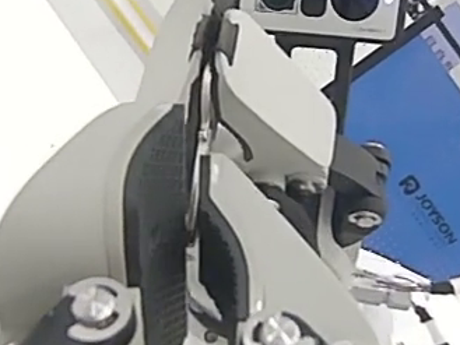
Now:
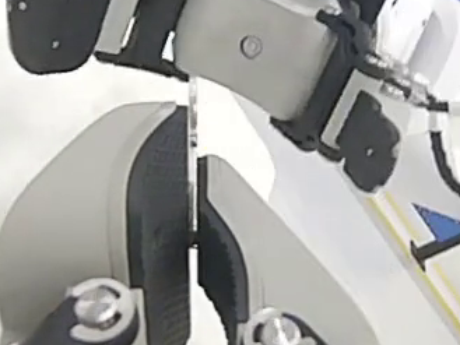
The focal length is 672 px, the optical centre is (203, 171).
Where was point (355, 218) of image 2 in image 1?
out of view
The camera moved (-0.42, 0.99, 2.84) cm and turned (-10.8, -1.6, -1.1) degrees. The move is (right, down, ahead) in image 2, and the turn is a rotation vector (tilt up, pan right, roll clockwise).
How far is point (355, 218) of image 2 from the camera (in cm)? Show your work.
Match in image 1: out of view, so can't triangulate
Depth ≈ 333.8 cm
